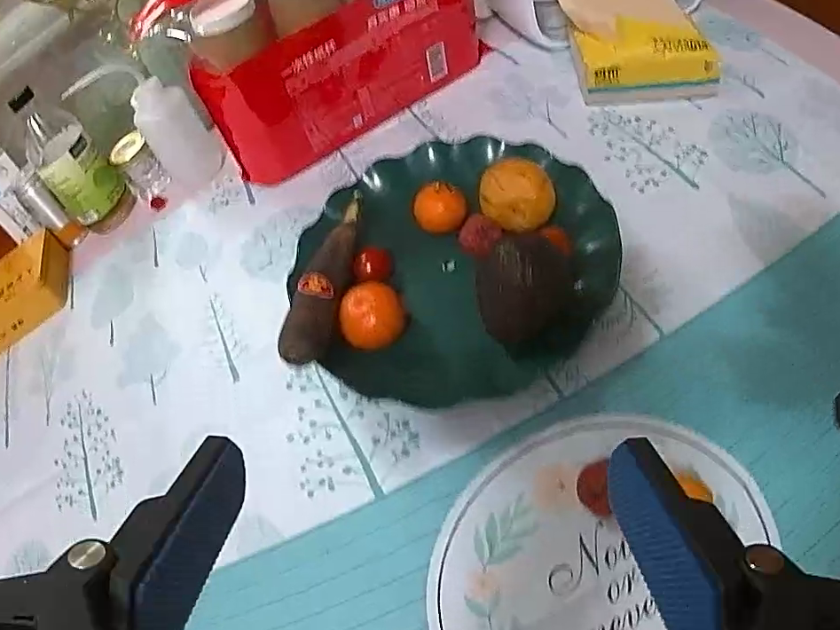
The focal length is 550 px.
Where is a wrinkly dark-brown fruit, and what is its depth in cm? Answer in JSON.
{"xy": [523, 279], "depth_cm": 32.0}
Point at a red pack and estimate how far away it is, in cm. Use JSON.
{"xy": [390, 30], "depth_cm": 45.2}
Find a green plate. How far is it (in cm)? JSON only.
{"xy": [445, 358], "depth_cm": 35.7}
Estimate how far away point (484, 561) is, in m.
0.282
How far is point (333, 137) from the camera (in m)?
0.505
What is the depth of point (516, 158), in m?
0.384
